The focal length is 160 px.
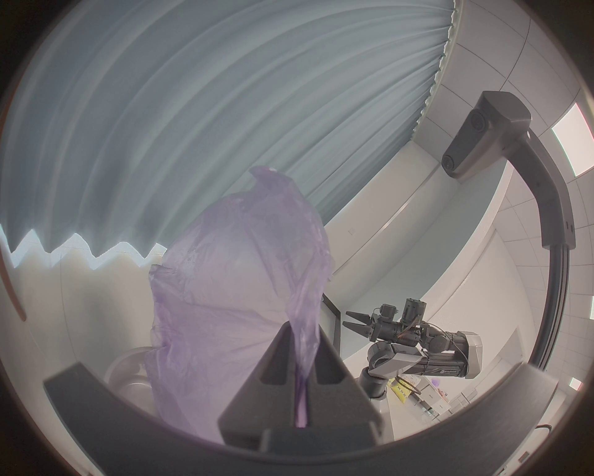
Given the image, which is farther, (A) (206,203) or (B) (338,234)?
(B) (338,234)

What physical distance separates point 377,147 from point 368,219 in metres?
0.93

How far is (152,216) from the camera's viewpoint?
19.40 inches

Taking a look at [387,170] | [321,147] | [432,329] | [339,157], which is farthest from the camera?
[387,170]

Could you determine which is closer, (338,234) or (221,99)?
(221,99)

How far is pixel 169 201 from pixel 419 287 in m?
1.60

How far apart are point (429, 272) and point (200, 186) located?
1.62m

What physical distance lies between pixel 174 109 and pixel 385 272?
89.62 inches

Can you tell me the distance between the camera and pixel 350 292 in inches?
77.88

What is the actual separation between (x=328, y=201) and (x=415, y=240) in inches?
49.99

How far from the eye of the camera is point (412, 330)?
1.025ft

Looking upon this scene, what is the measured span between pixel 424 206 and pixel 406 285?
119.3 cm

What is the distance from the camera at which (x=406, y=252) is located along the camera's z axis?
179.4 cm

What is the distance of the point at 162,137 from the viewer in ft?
1.05

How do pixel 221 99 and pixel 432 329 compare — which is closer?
pixel 432 329

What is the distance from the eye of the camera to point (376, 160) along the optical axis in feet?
5.16

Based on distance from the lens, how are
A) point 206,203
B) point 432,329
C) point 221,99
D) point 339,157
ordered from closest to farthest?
point 432,329 → point 221,99 → point 206,203 → point 339,157

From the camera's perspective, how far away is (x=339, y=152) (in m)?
1.03

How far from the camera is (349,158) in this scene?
1172 millimetres

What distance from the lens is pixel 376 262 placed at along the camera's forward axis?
1926 millimetres

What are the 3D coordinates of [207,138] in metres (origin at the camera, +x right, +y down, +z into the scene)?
(-0.308, -0.346, 0.454)

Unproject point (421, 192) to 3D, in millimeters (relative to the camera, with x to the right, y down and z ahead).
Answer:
(1649, -606, 1757)

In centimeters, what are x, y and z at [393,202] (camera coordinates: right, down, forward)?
(126.1, -47.3, 188.9)
